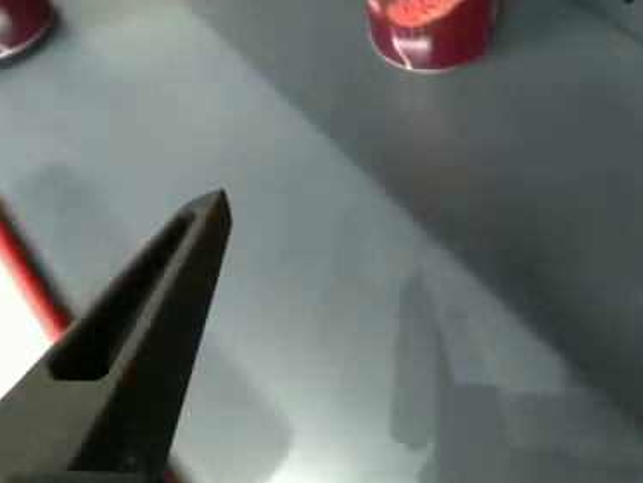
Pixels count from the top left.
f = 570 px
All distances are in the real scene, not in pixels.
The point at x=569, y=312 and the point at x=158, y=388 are 19.5 cm apart.
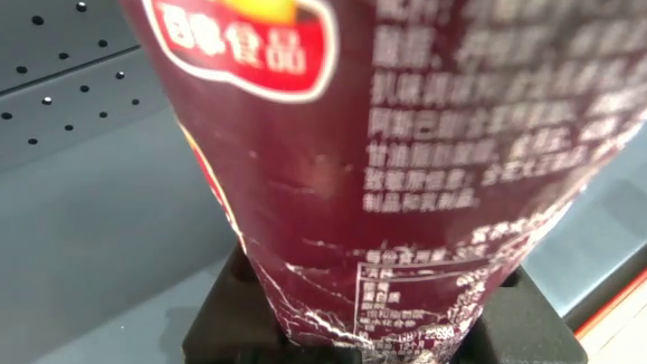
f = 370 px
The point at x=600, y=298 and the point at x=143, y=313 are 25.6 cm apart.
